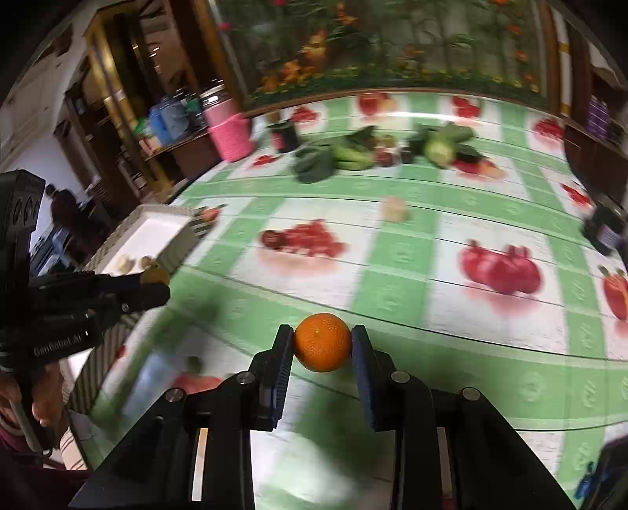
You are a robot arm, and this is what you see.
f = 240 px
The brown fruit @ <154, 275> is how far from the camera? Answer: 151 millimeters
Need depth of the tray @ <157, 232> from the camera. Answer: 347 millimeters
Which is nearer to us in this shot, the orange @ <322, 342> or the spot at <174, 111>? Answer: The orange @ <322, 342>
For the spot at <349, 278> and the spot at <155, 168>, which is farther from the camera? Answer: The spot at <155, 168>
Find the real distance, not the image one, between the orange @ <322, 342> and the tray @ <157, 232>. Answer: 385 millimeters
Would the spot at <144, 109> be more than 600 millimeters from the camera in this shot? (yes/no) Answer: Yes
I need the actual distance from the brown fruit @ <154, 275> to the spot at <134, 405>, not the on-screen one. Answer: 140 millimeters
